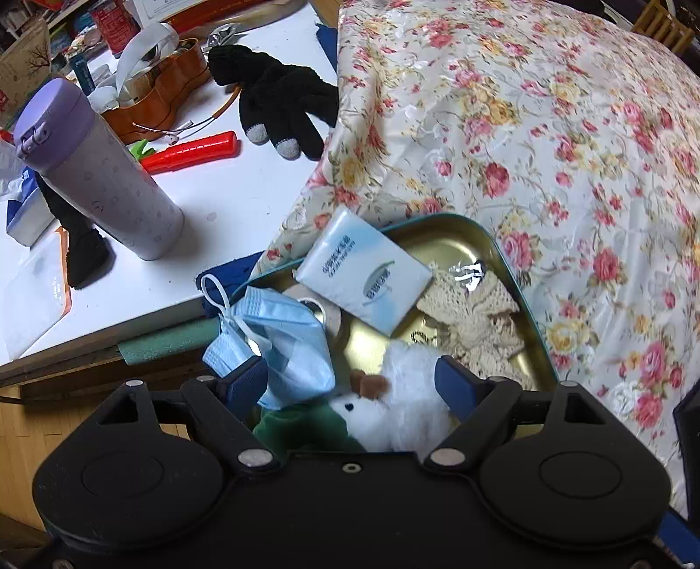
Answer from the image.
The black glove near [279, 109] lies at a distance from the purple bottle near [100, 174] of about 18.9 centimeters.
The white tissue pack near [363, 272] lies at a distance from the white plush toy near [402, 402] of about 7.6 centimeters.
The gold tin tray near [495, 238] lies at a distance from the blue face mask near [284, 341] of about 16.2 centimeters.
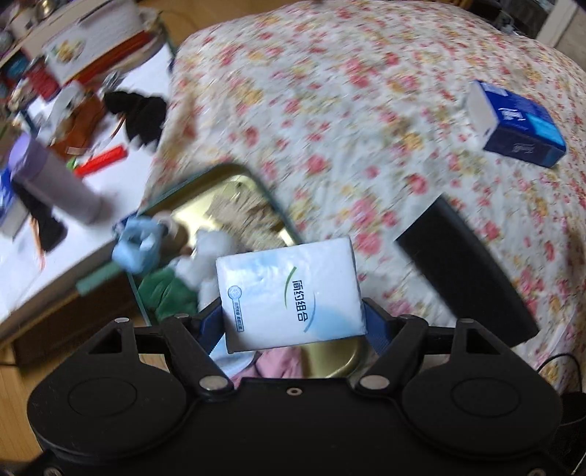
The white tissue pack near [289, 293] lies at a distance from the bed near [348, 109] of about 26.3 centimeters.
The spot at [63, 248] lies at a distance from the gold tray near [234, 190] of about 31.8 centimeters.
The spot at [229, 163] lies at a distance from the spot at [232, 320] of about 25.5 centimeters.
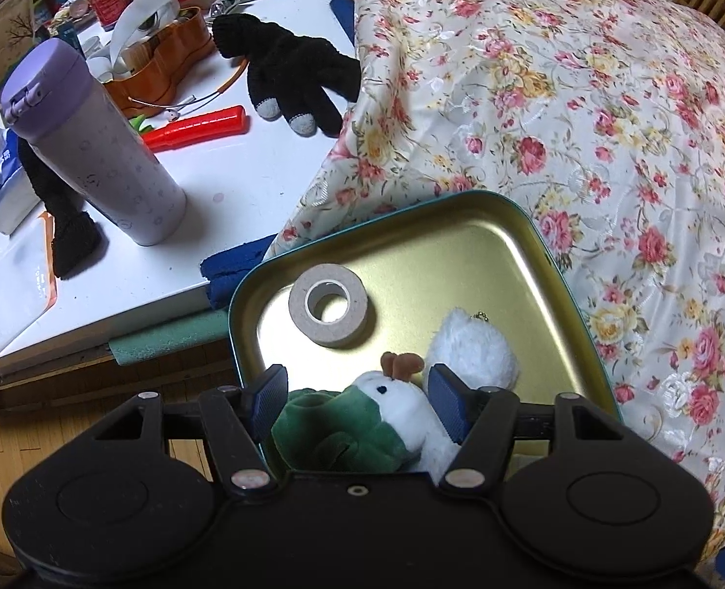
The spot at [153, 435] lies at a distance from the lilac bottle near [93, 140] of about 18.7 centimeters.
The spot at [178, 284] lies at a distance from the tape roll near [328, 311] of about 12.2 centimeters.
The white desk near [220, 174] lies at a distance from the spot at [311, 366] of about 18.1 centimeters.
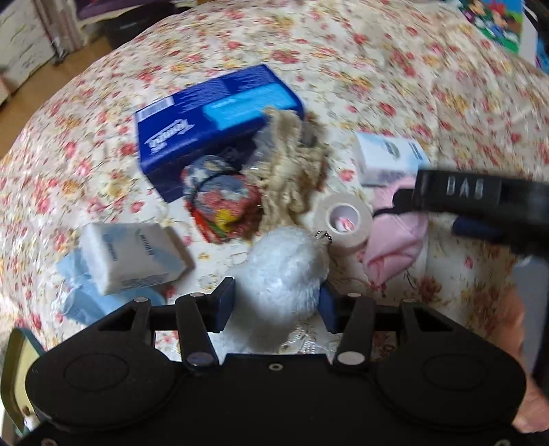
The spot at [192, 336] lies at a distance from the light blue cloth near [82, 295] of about 13.8 centimeters.
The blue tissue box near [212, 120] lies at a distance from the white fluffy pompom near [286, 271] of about 14.3 centimeters.
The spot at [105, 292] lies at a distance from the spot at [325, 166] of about 21.4 centimeters.
